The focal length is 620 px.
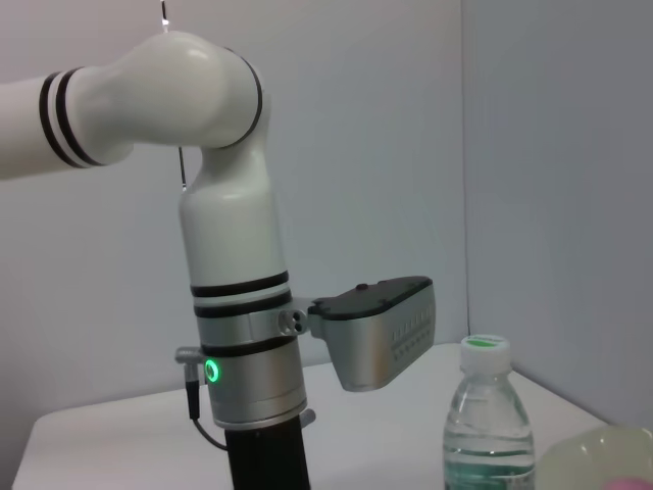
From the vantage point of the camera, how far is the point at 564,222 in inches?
27.52

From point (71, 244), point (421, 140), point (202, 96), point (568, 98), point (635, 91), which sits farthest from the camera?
point (421, 140)

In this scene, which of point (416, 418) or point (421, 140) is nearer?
point (416, 418)

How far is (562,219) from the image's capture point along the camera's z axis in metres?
0.703

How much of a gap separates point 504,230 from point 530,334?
0.457 ft

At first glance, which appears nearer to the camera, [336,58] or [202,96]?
[202,96]

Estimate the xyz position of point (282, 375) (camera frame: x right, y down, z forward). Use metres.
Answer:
(-0.030, 0.076, 0.363)

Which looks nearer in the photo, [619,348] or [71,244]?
[619,348]

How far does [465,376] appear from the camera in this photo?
40.8 centimetres

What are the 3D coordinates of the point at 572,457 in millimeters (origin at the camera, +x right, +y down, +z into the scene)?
(195, 172, 507)

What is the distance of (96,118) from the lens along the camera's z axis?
1.113 feet

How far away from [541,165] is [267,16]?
1.269 feet

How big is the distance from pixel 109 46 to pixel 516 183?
52.4 cm

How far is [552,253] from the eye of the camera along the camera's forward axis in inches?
28.67

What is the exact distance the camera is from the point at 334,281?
878 mm

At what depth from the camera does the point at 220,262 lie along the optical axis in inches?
13.88

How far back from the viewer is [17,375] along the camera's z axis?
76.8cm

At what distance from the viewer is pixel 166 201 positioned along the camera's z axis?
79.2cm

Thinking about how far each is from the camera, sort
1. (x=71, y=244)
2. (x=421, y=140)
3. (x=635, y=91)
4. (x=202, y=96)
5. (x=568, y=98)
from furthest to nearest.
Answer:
(x=421, y=140)
(x=71, y=244)
(x=568, y=98)
(x=635, y=91)
(x=202, y=96)

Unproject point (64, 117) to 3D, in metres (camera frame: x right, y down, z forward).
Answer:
(-0.149, -0.071, 0.346)

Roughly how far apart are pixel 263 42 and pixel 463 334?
1.696 feet

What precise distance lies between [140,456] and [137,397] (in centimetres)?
17.0

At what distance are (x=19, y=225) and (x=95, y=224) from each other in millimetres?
83
